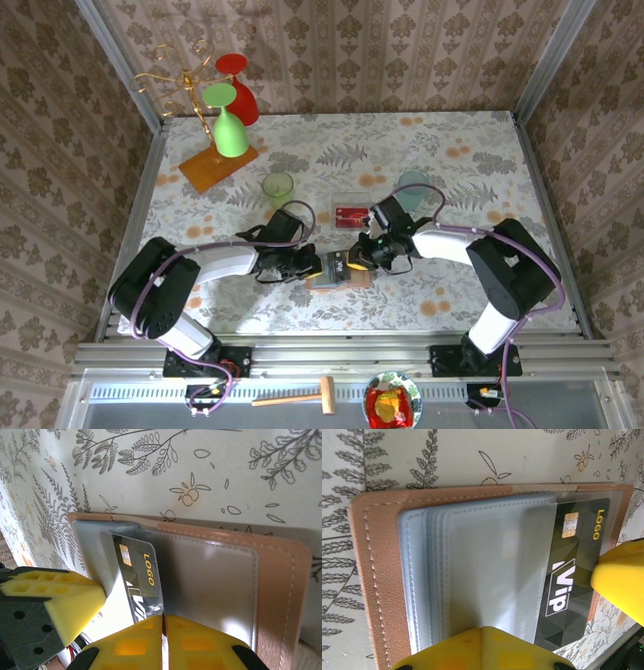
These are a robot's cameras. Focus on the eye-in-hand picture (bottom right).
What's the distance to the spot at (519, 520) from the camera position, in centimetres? roughly 8.4 cm
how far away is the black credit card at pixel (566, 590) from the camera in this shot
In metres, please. roughly 0.118 m
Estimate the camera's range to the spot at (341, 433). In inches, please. roughly 2.1 in
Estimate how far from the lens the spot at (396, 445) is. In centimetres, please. roughly 6.2 cm
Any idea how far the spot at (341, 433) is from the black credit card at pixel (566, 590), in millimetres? roughly 112 mm
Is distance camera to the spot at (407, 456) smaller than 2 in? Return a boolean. false
